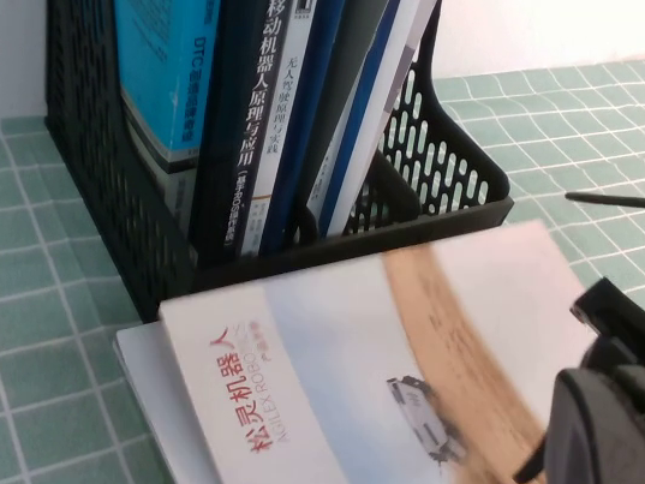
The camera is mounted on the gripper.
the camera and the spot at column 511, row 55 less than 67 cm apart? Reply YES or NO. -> NO.
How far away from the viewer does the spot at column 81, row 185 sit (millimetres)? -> 539 mm.
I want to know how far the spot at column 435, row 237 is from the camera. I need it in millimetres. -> 497 mm.
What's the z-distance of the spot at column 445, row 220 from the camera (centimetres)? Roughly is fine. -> 49 cm.
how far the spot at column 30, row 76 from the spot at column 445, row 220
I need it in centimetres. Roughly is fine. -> 33 cm.
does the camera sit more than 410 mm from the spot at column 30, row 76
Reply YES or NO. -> YES.
